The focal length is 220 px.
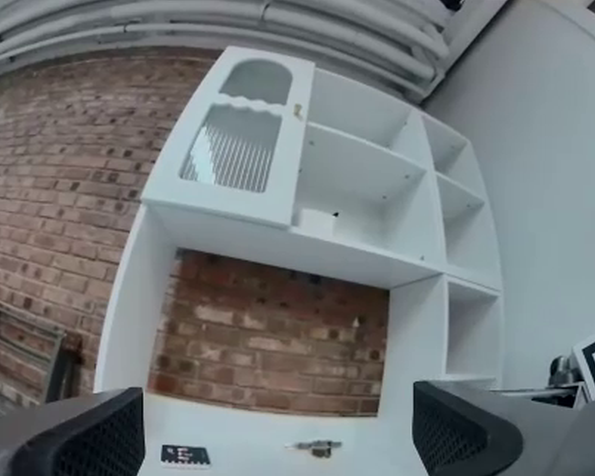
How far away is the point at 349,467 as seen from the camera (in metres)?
0.355

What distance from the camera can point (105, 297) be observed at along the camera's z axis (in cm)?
54.3

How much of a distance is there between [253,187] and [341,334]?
0.548 metres

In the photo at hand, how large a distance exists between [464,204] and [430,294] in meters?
0.426

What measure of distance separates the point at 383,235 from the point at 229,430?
79.0cm

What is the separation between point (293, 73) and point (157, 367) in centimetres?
98.2

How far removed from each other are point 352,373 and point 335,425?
18.8cm

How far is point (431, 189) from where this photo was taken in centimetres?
61.4

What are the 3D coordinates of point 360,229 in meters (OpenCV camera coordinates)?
(0.222, -0.031, 0.782)

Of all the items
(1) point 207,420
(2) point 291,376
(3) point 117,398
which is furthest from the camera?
(2) point 291,376

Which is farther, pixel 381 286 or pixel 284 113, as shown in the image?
pixel 381 286

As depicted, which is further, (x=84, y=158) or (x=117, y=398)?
(x=84, y=158)

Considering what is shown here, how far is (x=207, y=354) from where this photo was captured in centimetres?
56.6

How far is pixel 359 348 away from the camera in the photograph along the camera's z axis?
694 mm

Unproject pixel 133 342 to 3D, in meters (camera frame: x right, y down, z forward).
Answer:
(-0.349, 0.211, 0.368)

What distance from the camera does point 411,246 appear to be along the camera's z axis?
25.23 inches

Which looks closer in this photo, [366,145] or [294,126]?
[294,126]

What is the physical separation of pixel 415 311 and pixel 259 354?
18.66 inches

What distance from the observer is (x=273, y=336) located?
638 millimetres

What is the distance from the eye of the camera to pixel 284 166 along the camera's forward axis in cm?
47.7

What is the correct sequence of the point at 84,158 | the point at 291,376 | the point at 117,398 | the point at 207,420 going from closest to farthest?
the point at 117,398 → the point at 207,420 → the point at 291,376 → the point at 84,158

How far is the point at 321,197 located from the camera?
2.579 feet

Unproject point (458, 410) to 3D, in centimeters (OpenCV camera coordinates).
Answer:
(6.5, 6.3, 6.1)
